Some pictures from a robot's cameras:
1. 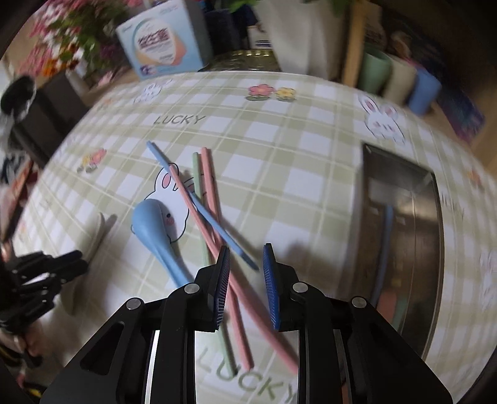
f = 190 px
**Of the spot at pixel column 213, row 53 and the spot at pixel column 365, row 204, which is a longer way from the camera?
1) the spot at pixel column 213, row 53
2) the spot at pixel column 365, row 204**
1

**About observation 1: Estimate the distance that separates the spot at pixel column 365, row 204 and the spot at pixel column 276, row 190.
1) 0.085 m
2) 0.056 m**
1

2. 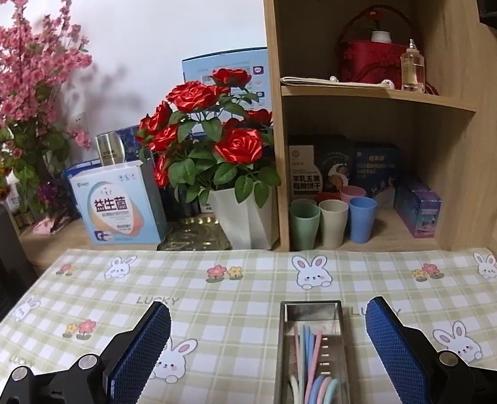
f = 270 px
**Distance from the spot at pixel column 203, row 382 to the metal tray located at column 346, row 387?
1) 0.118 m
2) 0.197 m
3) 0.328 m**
2

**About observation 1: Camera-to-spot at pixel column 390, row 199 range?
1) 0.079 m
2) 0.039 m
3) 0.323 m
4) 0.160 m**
4

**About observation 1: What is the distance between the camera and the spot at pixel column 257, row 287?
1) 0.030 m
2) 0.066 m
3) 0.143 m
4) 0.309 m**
3

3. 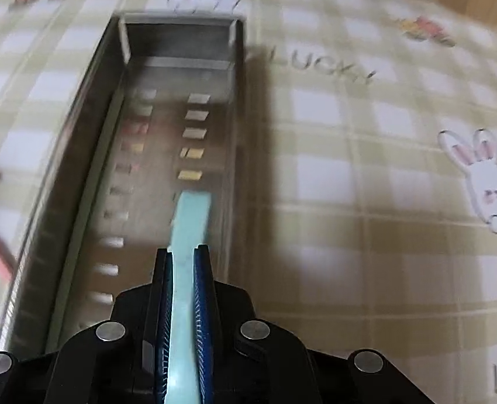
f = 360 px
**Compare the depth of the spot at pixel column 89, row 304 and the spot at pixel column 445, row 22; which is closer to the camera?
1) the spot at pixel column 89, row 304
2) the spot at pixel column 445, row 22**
1

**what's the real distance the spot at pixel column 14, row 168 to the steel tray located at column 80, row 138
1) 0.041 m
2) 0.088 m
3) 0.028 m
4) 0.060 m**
4

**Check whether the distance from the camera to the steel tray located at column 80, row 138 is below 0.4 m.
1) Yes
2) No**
1

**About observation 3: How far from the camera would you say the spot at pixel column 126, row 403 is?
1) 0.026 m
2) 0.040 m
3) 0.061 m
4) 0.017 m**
3

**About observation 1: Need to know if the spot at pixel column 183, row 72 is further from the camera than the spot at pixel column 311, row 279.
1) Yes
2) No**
1

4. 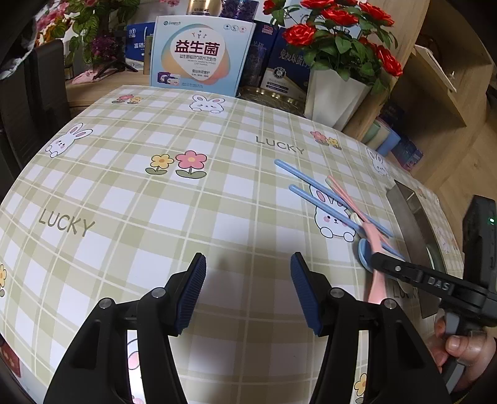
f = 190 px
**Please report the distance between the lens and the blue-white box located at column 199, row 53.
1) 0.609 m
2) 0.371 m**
2

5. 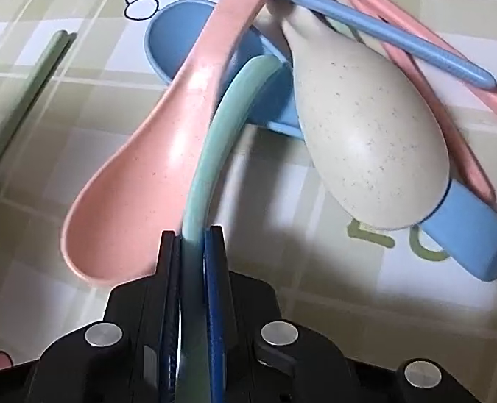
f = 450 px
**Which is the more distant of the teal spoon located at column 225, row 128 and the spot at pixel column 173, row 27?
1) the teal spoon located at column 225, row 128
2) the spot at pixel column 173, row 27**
2

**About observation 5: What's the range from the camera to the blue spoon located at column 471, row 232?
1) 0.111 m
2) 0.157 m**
1

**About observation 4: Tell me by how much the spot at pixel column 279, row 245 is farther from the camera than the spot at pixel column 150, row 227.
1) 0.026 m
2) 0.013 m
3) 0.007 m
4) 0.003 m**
1

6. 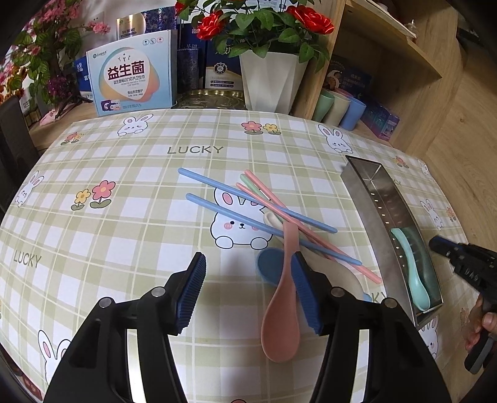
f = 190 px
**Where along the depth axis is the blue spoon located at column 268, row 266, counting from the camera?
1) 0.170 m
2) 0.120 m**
1

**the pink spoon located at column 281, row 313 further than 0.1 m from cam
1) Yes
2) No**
1

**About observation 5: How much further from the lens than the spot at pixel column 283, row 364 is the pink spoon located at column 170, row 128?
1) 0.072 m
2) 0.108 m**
1

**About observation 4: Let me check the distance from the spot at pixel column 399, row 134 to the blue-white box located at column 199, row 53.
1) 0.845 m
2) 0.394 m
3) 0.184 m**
1

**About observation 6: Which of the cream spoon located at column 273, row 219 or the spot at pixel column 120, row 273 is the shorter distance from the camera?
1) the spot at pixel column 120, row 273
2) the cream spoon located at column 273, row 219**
1

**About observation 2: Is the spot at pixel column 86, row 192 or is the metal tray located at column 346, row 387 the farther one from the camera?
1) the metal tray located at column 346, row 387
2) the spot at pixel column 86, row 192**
2

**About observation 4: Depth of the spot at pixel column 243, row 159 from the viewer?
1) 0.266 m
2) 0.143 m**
1

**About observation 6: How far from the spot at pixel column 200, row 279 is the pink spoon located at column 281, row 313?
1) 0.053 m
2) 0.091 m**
2

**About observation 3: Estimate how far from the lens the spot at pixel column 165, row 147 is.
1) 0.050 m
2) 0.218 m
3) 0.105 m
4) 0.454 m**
2

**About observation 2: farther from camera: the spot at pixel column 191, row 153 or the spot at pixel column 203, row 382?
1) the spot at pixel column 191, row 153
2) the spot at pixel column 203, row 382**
1

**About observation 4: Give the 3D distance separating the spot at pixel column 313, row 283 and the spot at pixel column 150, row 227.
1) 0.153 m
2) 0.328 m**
1

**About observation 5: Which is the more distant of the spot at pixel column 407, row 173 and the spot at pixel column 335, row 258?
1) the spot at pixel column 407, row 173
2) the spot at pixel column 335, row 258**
2

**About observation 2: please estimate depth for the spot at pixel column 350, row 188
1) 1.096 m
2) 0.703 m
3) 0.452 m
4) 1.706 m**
2

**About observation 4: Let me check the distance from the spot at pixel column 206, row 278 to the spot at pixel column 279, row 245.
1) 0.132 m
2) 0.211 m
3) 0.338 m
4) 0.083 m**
4

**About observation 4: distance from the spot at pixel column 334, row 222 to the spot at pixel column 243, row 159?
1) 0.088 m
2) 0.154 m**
2

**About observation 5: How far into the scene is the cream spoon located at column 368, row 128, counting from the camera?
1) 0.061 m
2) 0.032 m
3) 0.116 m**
3

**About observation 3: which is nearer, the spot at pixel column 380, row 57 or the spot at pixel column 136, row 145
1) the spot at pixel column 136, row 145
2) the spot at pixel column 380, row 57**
1

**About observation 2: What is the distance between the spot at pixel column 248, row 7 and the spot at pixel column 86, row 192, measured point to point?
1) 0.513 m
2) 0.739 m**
2

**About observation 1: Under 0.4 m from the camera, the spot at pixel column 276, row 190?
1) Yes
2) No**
1

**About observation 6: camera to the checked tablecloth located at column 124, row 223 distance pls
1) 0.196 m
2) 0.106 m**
1

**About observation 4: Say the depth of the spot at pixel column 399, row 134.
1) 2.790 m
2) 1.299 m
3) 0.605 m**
3

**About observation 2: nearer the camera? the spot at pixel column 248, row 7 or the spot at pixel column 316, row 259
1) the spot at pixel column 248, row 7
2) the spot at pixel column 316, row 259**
2

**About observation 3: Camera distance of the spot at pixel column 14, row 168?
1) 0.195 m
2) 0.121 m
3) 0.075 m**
1

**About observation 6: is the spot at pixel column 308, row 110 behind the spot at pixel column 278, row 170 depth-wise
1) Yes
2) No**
1

